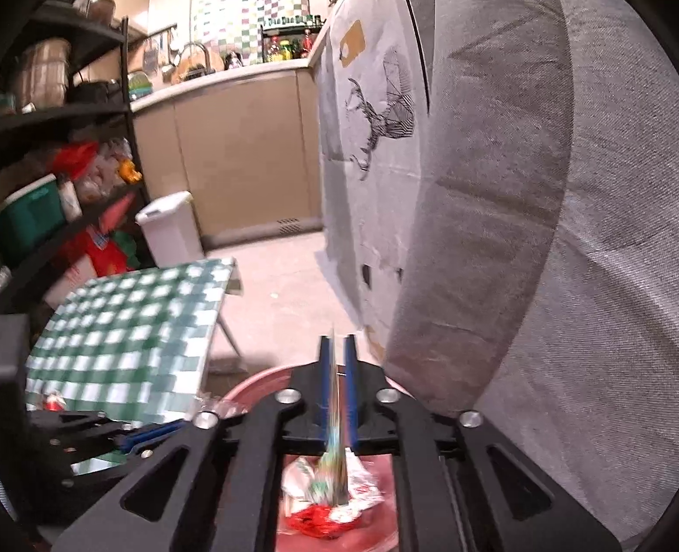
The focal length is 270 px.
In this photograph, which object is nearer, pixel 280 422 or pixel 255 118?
pixel 280 422

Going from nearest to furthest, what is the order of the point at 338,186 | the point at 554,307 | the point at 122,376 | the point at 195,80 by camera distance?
the point at 554,307, the point at 122,376, the point at 338,186, the point at 195,80

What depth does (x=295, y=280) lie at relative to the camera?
995 mm

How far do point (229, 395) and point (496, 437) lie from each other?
0.993 feet

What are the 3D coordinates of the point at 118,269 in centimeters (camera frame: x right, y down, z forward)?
(-85.0, -2.9, 77.3)

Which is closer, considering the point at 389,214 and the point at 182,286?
the point at 389,214

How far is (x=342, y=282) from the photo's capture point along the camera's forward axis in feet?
2.924

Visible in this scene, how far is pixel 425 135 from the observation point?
9.76 inches

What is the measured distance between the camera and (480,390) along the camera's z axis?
0.711 feet

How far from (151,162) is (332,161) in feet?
2.921

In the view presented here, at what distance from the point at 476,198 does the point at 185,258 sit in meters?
1.096

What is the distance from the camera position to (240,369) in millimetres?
664

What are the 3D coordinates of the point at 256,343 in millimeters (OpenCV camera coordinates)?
(-245, 198, 747)

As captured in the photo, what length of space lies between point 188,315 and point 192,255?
78.8 centimetres

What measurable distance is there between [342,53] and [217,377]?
2.666ft

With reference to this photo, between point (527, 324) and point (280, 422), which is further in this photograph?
point (527, 324)

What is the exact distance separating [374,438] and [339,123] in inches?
22.60

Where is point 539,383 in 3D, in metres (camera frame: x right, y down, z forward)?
(0.144, 0.076, 0.141)

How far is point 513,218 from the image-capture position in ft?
0.484

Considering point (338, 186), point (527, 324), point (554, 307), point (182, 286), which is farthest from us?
point (338, 186)

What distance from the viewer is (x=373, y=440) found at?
64 mm

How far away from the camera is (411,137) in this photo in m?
0.274

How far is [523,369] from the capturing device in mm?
161
